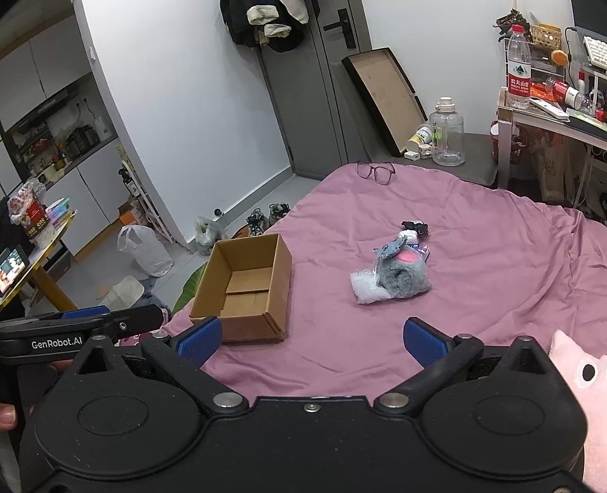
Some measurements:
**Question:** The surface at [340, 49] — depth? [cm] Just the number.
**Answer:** 112.1

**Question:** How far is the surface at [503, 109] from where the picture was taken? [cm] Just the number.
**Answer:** 50.9

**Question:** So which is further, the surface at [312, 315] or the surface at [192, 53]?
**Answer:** surface at [192, 53]

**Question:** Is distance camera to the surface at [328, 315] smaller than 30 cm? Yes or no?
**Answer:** no

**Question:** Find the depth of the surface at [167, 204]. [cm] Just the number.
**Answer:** 138.1

